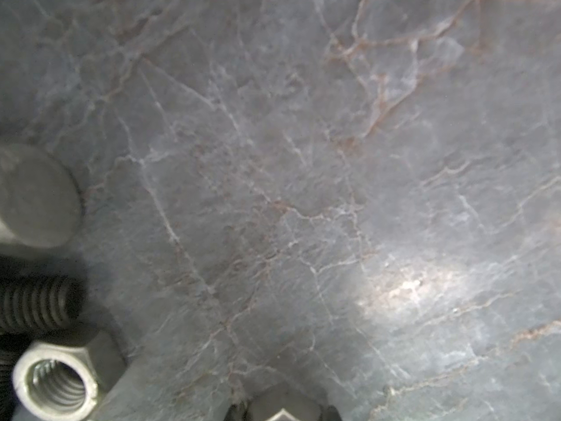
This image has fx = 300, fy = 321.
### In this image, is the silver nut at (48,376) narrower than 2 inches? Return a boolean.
True

